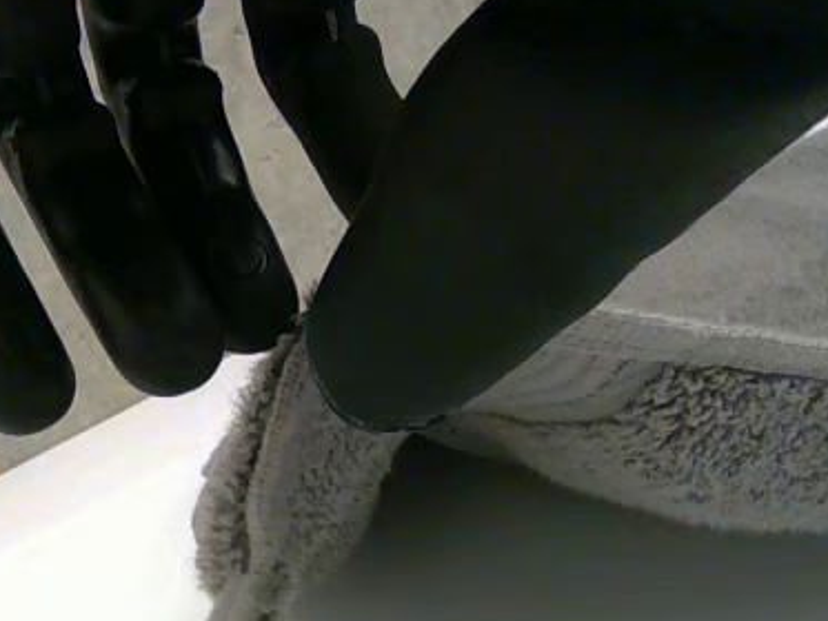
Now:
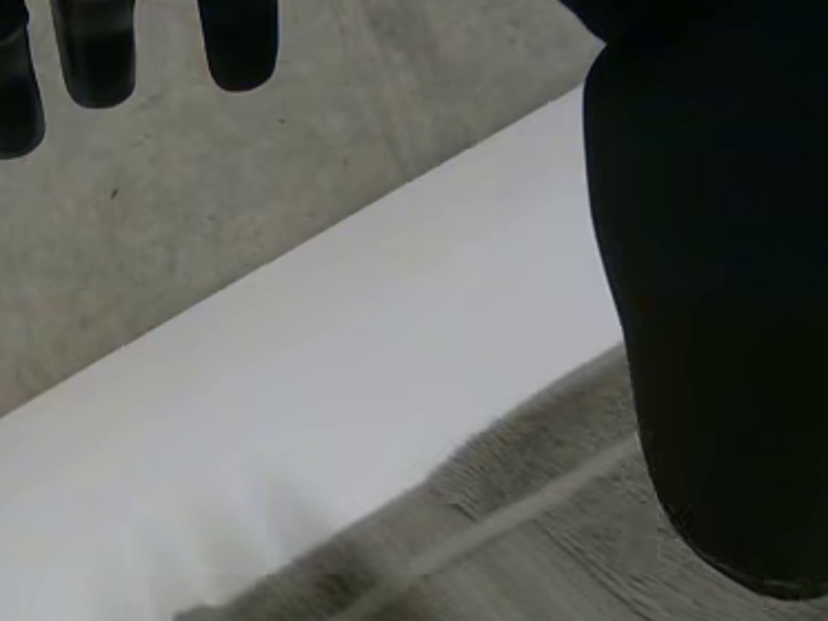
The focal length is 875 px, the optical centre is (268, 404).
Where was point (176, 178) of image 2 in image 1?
[301, 195]
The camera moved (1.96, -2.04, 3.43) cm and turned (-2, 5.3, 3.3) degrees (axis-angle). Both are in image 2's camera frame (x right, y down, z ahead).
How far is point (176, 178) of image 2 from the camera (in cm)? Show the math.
Same point in image 1: (301, 195)
Lens distortion: small
Corrected for the turn = (301, 195) rotated by (2, -5.3, -3.3) degrees = (207, 163)
Shift in x = 207 - 176 = 31 px
Pixels from centre = 207 - 268 = -61 px
Depth = (focal length * move right - pixels from centre * move ahead) / shift = (875 * 1.96 - (-61) * 3.43) / 31 = (1715 - (-209.23)) / 31 = 1924.23 / 31 = 62.1 cm
